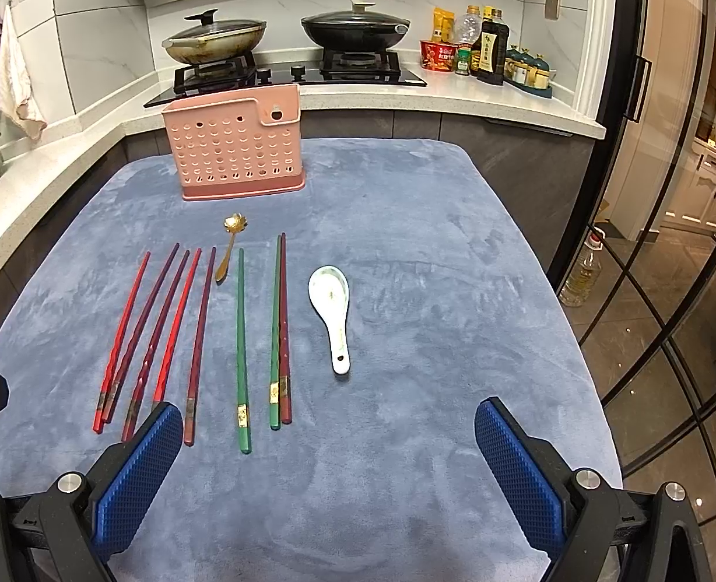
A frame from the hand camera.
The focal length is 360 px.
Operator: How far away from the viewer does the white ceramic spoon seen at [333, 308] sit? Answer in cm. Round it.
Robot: 34cm.
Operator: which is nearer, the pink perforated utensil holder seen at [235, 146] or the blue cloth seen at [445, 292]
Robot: The blue cloth.
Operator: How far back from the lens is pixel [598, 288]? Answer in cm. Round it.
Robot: 148cm.
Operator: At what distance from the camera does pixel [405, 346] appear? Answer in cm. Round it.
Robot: 32cm.
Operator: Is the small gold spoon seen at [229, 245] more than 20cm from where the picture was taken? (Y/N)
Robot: Y.
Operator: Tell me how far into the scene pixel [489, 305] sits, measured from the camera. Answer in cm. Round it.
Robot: 36cm.
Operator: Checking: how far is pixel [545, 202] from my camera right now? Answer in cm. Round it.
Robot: 101cm.
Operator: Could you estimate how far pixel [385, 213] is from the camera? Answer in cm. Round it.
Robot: 46cm.
